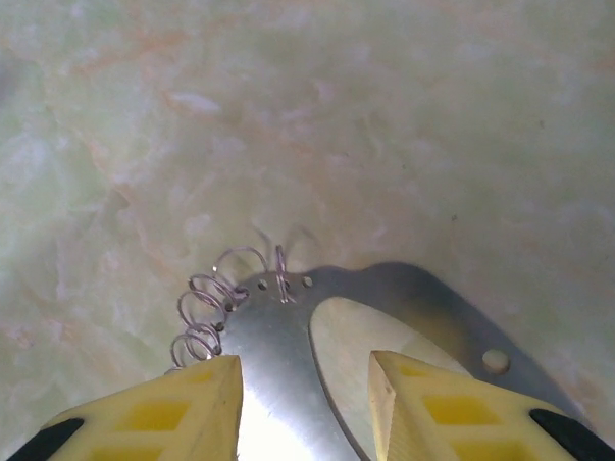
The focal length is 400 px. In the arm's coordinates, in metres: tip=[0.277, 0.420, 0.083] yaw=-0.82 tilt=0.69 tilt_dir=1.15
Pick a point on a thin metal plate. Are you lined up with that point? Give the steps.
Thin metal plate: pixel (291, 415)
Where the gripper would land if it went straight down: (358, 339)
Gap right in the picture ≈ -0.029 m
Gap up in the picture ≈ -0.030 m
Picture right, in the arm's axes = (cos(yaw), sin(yaw)) = (cos(-0.82), sin(-0.82)) = (0.682, -0.731)
Picture up, in the arm's axes = (-sin(yaw), cos(yaw)) = (0.731, 0.682)
Move = gap right × picture right + gap up × picture up = -0.029 × (0.682, -0.731) + (-0.030) × (0.731, 0.682) = (-0.042, 0.001) m
Target = tip + move = (0.277, 0.420) + (-0.042, 0.001) = (0.235, 0.421) m
Distance to move = √((-0.042)² + 0.001²) = 0.042 m
Lined up (within 0.02 m)? 0.042 ≥ 0.02, so no
